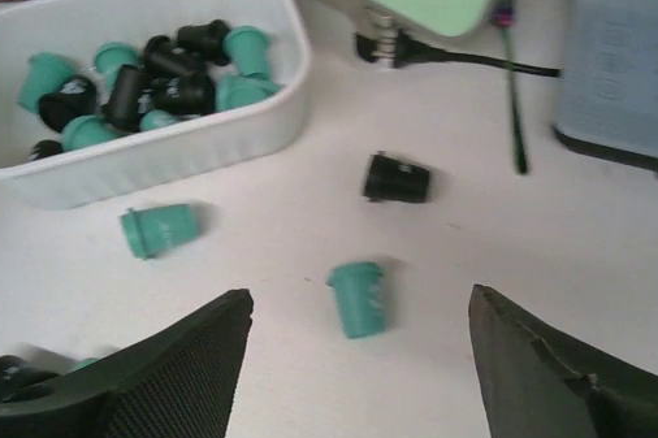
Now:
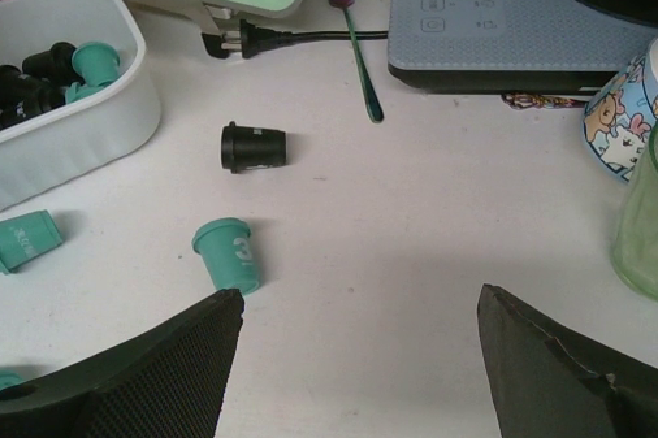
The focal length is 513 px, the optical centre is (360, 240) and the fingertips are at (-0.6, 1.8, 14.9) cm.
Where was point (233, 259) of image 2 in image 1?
[365, 306]
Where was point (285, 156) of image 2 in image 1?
[425, 196]
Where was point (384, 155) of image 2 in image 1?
[522, 214]
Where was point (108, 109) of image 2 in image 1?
[260, 120]
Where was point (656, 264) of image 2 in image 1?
out of view
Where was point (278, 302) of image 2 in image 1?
[398, 350]
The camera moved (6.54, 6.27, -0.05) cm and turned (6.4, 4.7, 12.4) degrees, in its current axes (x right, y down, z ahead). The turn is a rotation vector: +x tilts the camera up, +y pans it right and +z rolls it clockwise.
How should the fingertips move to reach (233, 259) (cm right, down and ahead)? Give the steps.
Same point in image 1: (365, 306)
Lens distortion: small
Corrected for the turn = (365, 306) rotated by (-6.4, -4.7, -12.4) degrees = (343, 367)
Disparity in x = 343 - 233 = 110 px
Pixels from centre = 343 - 360 = -17 px
Depth = (focal length * move right - pixels from centre * move ahead) / disparity = (513 * 6.54 - (-17) * (-0.05)) / 110 = (3355.02 - 0.85) / 110 = 3354.17 / 110 = 30.5 cm
Right of the camera = (x - centre x) * depth / focal length = (233 - 360) * 30.5 / 513 = -7.6 cm
Down from the camera = (y - centre y) * depth / focal length = (259 - 240) * 30.5 / 513 = 1.1 cm
From the fingertips = (right, down, depth) - fingertips = (-7.6, 1.1, 30.5) - (-0.6, 1.8, 14.9) = (-7.0, -0.7, 15.6) cm
Between the fingers? no
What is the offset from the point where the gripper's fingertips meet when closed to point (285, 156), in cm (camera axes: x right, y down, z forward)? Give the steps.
Same point in image 1: (425, 196)
Lens distortion: small
Corrected for the turn = (425, 196) rotated by (-6.4, -4.7, -12.4) degrees = (378, 245)
Disparity in x = 378 - 285 = 93 px
Pixels from centre = 378 - 360 = 18 px
Depth = (focal length * move right - pixels from centre * move ahead) / disparity = (513 * 6.54 - 18 * (-0.05)) / 93 = (3355.02 - (-0.9)) / 93 = 3355.92 / 93 = 36.1 cm
Right of the camera = (x - centre x) * depth / focal length = (285 - 360) * 36.1 / 513 = -5.3 cm
Down from the camera = (y - centre y) * depth / focal length = (156 - 240) * 36.1 / 513 = -5.9 cm
From the fingertips = (right, down, depth) - fingertips = (-5.3, -5.9, 36.1) - (-0.6, 1.8, 14.9) = (-4.7, -7.7, 21.2) cm
Between the fingers? no
